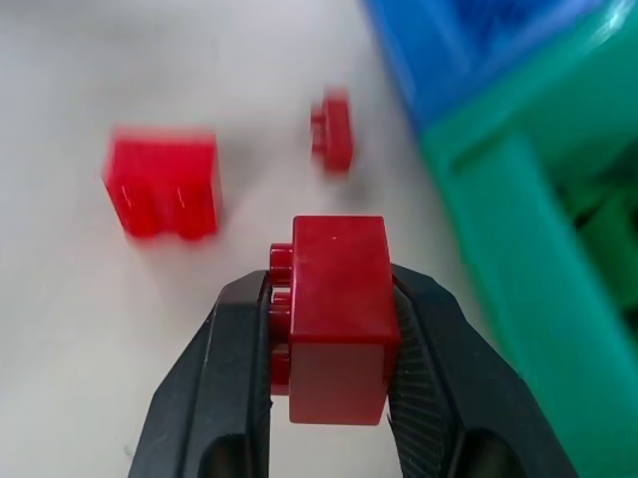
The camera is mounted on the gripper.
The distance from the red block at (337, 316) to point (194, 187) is 3.3 in.
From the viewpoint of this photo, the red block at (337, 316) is 3.1 in away.
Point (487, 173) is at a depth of 5.6 in.
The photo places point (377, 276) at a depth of 3.3 in.
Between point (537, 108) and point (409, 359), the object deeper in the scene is point (537, 108).
